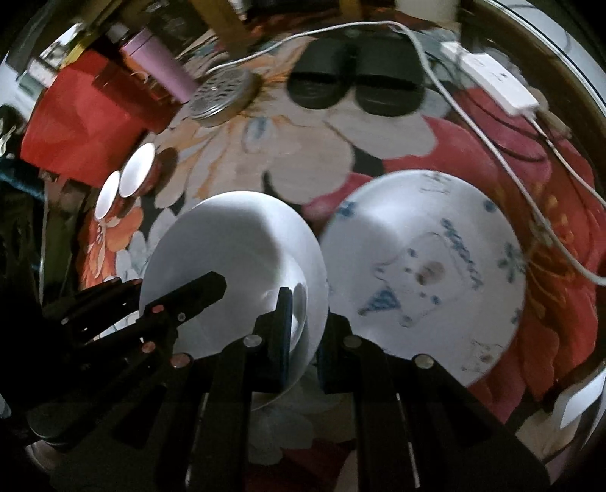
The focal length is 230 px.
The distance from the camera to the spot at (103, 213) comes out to 0.376 meters.
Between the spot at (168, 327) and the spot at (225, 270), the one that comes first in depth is the spot at (168, 327).
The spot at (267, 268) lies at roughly 0.149 meters from the camera.
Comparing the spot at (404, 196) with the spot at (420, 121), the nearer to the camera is the spot at (404, 196).
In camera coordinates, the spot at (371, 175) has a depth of 0.248 meters.
